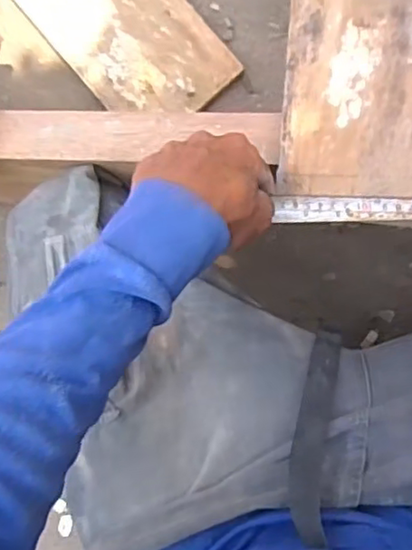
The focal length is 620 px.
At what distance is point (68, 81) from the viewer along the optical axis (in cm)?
82.5

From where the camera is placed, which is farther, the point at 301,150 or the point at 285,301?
the point at 285,301

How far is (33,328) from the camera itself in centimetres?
34.0

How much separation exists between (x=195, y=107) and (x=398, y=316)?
374mm

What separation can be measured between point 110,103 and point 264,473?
530mm

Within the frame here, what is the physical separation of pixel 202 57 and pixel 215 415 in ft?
1.566

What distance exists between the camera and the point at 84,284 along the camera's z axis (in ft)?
1.154

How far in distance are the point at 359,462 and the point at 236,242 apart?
0.213 meters

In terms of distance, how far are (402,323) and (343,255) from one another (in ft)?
0.380

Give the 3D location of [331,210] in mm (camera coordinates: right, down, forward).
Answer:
(101, -51, 487)

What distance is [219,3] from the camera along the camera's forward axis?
80.8 centimetres

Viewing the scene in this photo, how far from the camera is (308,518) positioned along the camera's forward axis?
1.357 feet

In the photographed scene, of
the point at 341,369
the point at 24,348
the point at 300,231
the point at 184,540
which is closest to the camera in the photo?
the point at 24,348

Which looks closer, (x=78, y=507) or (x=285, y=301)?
(x=78, y=507)

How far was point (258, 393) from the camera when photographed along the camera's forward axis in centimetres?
52.9

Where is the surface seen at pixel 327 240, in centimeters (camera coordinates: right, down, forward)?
(15.3, -4.3, 76.8)

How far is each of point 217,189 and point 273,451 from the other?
0.776 feet

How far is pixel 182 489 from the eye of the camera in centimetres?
49.8

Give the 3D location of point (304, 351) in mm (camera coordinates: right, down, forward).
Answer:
(88, 67, 543)

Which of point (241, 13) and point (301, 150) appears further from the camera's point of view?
point (241, 13)

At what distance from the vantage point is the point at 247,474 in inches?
19.61

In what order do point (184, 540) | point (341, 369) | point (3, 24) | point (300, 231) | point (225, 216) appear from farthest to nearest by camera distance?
1. point (3, 24)
2. point (300, 231)
3. point (341, 369)
4. point (184, 540)
5. point (225, 216)

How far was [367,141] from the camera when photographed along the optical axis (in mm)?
481
